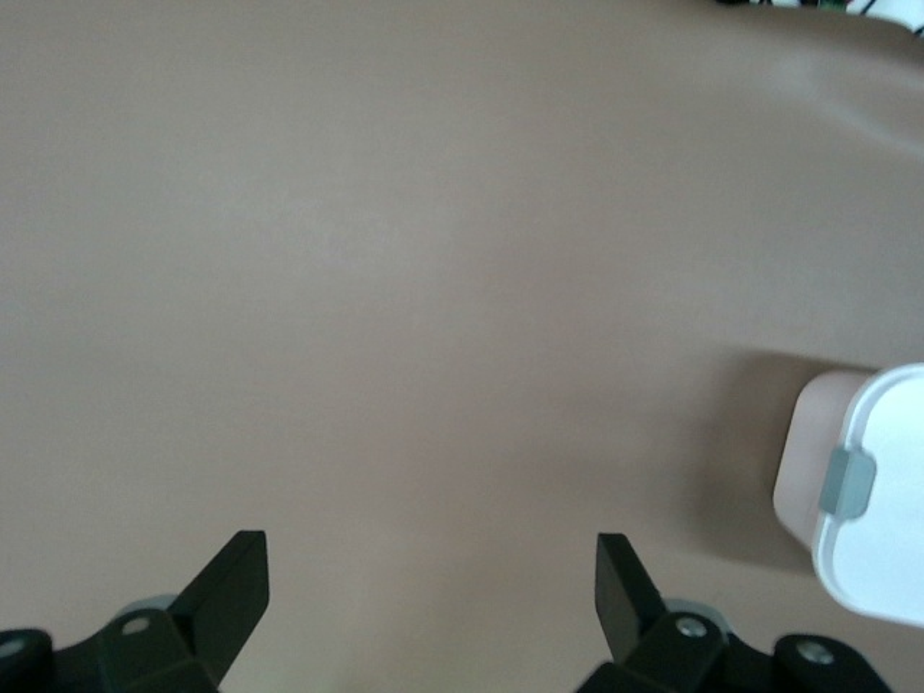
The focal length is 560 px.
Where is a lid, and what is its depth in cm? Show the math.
Pixel: (868, 552)
Edges: (868, 381), (868, 614)
Apparent size = 614 - 381 = 233 px
Actual size ≈ 22.4 cm
Depth = focal length * actual size / apparent size = 560 * 22.4 / 233 = 53.8 cm
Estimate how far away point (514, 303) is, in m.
0.650
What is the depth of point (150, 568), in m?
0.693
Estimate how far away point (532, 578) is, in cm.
67.8
